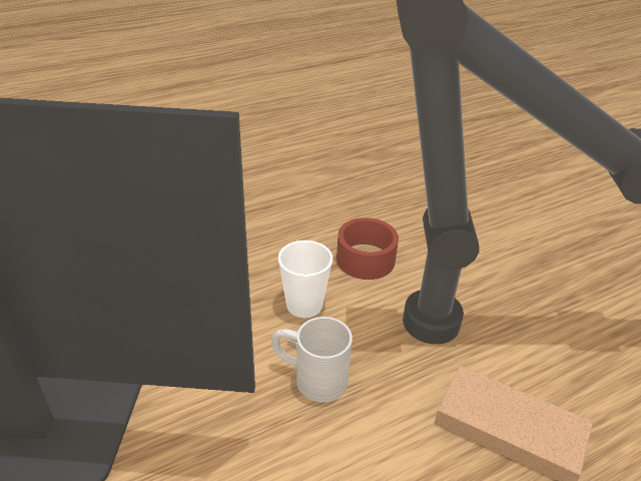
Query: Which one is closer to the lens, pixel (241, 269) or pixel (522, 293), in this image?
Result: Closer: pixel (241, 269)
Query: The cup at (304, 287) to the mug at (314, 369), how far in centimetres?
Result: Close to 13.2 cm.
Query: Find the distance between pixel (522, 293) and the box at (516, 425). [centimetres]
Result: approx 26.0 cm
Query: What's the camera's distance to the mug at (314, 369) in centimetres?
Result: The mug at (314, 369) sits about 70.1 cm away.
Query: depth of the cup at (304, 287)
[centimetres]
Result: 79.7 cm or so.
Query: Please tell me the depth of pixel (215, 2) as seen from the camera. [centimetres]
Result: 188.1 cm from the camera.
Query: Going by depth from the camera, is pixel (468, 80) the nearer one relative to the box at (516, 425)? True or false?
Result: false
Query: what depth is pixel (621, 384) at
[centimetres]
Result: I'd estimate 77.2 cm.
